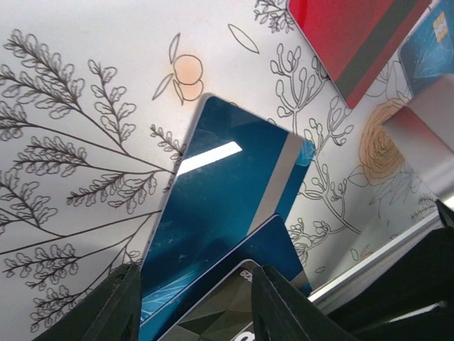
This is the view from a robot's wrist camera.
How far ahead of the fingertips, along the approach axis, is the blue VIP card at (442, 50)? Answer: ~8.3 centimetres.
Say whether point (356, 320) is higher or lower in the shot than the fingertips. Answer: Lower.
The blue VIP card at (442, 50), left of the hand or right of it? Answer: Right.
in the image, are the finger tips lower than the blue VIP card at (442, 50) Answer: Yes.
